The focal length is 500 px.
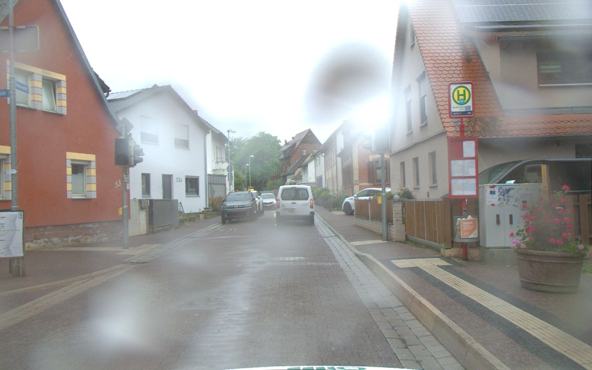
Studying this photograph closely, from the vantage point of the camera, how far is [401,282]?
722 centimetres

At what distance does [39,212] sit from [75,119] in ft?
10.2

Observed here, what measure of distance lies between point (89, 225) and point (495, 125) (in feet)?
41.8

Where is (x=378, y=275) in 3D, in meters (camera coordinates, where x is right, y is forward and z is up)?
(1.35, 8.63, -1.54)

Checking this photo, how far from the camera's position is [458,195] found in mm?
9070

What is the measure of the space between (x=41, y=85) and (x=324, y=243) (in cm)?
945

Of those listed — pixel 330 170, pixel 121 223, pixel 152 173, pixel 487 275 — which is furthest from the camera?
pixel 330 170

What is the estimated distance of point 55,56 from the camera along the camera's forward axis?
15133 millimetres

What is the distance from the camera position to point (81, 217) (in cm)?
1594

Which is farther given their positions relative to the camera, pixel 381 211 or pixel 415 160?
pixel 415 160

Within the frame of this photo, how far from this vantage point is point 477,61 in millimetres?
14997

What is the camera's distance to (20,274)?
9735 mm

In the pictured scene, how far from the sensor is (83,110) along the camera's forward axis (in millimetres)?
16212

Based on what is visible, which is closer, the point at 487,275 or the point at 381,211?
the point at 487,275

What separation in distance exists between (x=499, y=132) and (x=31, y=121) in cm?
1296

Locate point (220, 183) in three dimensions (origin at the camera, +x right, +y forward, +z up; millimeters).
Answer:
(-7841, 48608, -179)

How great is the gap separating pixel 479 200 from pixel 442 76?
6.21 metres

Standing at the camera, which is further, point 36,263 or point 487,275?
point 36,263

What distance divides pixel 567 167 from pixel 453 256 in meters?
3.99

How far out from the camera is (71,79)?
15788 mm

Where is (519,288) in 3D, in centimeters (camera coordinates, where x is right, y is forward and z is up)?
(268, 609, -124)

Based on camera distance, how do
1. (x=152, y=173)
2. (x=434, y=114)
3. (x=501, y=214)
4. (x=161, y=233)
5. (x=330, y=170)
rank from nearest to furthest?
(x=501, y=214) < (x=434, y=114) < (x=161, y=233) < (x=152, y=173) < (x=330, y=170)

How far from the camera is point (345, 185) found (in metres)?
44.4
